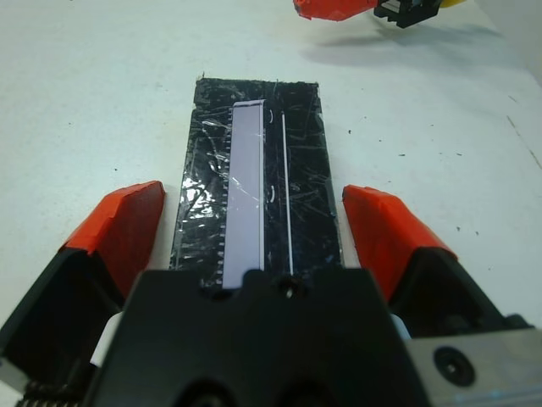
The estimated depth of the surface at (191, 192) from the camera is 10 centimetres.
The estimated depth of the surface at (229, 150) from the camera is 11 centimetres.
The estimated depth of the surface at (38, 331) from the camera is 6 centimetres.
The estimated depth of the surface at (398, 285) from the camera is 8 centimetres.
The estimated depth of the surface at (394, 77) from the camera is 18 centimetres.
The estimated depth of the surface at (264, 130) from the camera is 12 centimetres.
